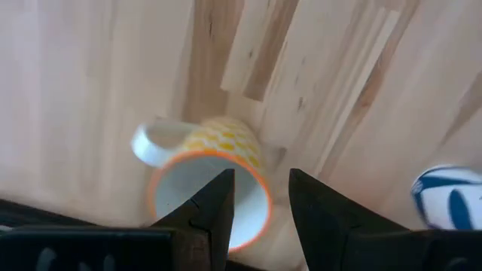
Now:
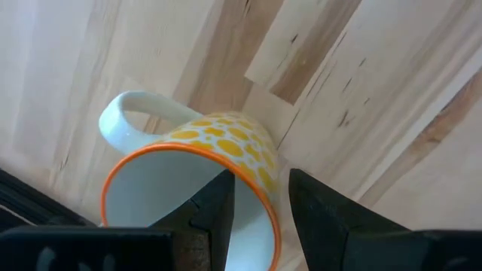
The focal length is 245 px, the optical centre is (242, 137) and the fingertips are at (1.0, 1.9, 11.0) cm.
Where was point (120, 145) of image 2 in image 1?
[153, 162]
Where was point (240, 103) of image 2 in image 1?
[222, 108]
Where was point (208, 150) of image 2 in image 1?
[214, 151]
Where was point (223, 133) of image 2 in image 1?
[218, 137]
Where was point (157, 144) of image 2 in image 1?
[180, 155]
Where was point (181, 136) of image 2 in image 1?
[193, 146]
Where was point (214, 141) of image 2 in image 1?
[215, 144]
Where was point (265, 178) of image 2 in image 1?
[253, 161]
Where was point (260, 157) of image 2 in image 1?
[247, 148]
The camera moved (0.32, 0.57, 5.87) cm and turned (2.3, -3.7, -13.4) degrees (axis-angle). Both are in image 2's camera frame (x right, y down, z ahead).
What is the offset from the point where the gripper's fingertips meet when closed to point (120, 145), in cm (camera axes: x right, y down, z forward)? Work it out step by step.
Match in image 1: (153, 162)
Lens distortion: small
Without the rotation = (153, 162) rotated by (-2.3, 3.7, 13.4) degrees = (166, 152)
Disparity in x = 166 − 120 = 46 px
Pixels from centre = 166 − 242 = -76 px
Depth = (focal length × move right − pixels from centre × move ahead) ÷ disparity = (245 × 0.32 − (-76) × 5.87) ÷ 46 = (78.4 − (-446.12)) ÷ 46 = 524.52 ÷ 46 = 11.4 cm
Right of the camera = (x − centre x) × depth ÷ focal length = (120 − 242) × 11.4 ÷ 245 = -5.7 cm
Down from the camera = (y − centre y) × depth ÷ focal length = (145 − 137) × 11.4 ÷ 245 = 0.4 cm
From the fingertips = (right, down, depth) − fingertips = (-5.7, 0.4, 11.4) − (1.0, 1.9, 11.0) = (-6.7, -1.5, 0.4) cm
Between the fingers? no
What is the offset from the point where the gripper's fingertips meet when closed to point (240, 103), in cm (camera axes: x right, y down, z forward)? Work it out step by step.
Match in image 1: (222, 108)
Lens distortion: small
Without the rotation = (222, 108) rotated by (-2.3, 3.7, 13.4) degrees = (244, 116)
Disparity in y = 116 − 103 = 13 px
Pixels from centre = 116 − 137 = -21 px
Depth = (focal length × move down − pixels from centre × move ahead) ÷ disparity = (245 × 0.57 − (-21) × 5.87) ÷ 13 = (139.65 − (-123.27)) ÷ 13 = 262.92 ÷ 13 = 20.2 cm
Right of the camera = (x − centre x) × depth ÷ focal length = (240 − 242) × 20.2 ÷ 245 = -0.2 cm
Down from the camera = (y − centre y) × depth ÷ focal length = (103 − 137) × 20.2 ÷ 245 = -2.8 cm
From the fingertips = (right, down, depth) − fingertips = (-0.2, -2.8, 20.2) − (1.0, 1.9, 11.0) = (-1.2, -4.7, 9.2) cm
Between the fingers? no
